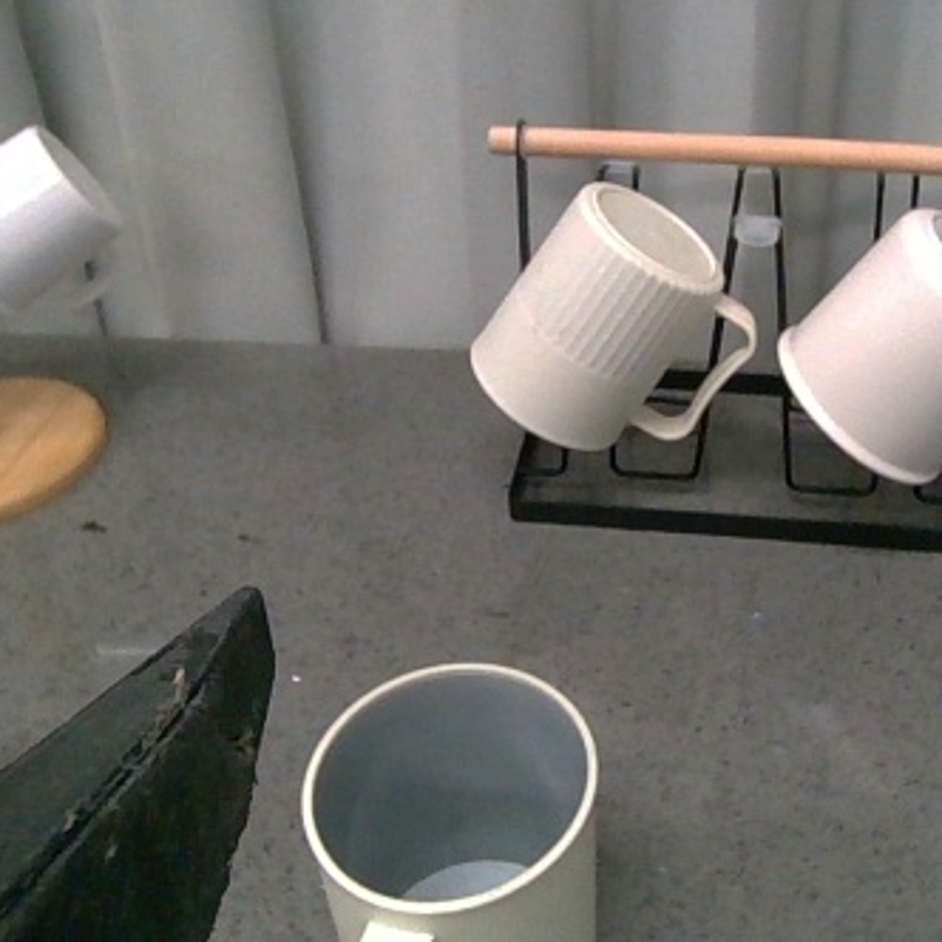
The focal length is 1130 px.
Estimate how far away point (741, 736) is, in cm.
44.4
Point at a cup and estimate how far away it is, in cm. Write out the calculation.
Position in the image: (622, 282)
Edges: (542, 438), (695, 233)
Span in pixels = √((695 - 542)² + (438 - 233)²) = 256 px
Physical span ≈ 11.4 cm
Distance from the camera = focal length × physical span / span in pixels = 1130 × 11.4 / 256 = 50.3 cm
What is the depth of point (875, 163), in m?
0.508
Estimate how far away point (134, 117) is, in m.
0.623
